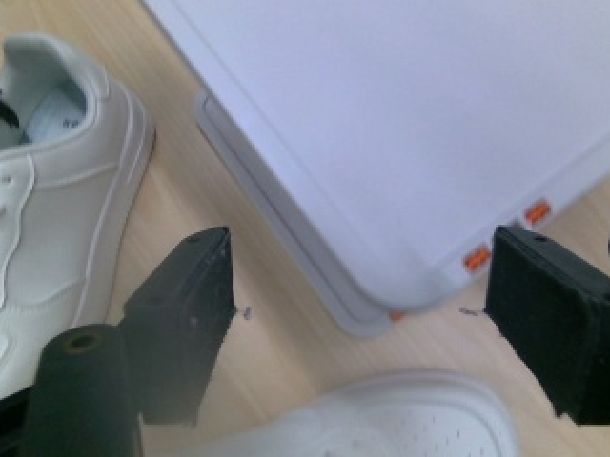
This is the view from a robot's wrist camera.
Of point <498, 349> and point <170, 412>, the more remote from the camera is point <498, 349>.
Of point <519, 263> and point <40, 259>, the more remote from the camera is point <40, 259>.
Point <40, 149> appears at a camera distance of 24.7 cm.
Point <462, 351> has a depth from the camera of 28.2 cm.
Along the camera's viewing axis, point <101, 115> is 27.7 cm out.
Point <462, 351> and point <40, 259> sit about 27.8 cm from each other.
